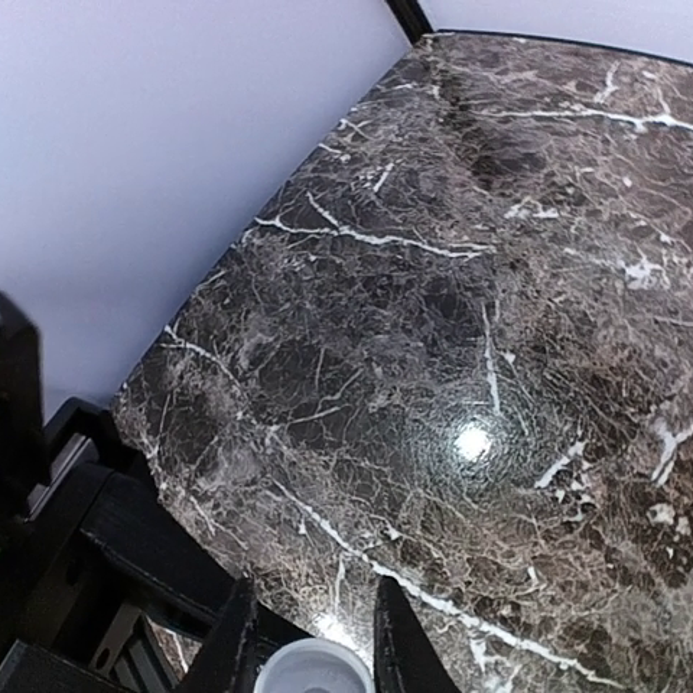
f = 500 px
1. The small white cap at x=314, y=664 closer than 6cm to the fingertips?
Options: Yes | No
Yes
